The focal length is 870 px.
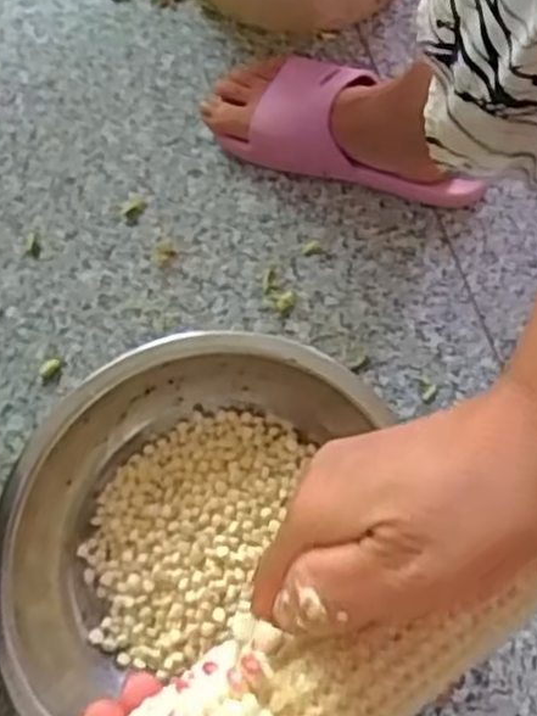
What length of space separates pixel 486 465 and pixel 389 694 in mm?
75

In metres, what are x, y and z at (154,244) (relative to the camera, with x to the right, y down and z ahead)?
(-0.091, -0.094, 0.716)

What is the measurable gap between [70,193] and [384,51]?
297 millimetres

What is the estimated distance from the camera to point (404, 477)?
0.246 metres

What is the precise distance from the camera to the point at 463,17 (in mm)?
402

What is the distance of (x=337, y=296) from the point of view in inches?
27.16

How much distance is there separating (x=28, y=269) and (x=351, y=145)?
276mm

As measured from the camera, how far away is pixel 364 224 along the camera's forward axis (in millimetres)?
704

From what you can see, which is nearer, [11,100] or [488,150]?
[488,150]

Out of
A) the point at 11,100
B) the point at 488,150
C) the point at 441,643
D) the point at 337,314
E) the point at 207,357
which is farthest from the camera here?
the point at 11,100

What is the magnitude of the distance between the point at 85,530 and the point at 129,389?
0.106 metres

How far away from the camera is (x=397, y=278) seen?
2.261ft

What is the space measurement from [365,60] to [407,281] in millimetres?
212

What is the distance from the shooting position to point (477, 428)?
249 mm

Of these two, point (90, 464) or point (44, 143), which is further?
point (44, 143)

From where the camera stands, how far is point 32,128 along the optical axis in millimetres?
752

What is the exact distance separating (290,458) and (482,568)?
415mm

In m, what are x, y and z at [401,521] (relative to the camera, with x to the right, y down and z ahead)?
(0.036, 0.043, 0.239)

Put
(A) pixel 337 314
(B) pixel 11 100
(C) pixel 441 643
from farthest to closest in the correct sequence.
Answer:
(B) pixel 11 100, (A) pixel 337 314, (C) pixel 441 643

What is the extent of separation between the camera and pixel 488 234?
69.3 centimetres

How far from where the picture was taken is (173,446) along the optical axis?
25.89 inches

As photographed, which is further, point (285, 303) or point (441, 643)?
point (285, 303)

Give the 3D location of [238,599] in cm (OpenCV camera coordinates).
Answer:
(-1.8, 15.9, 62.0)
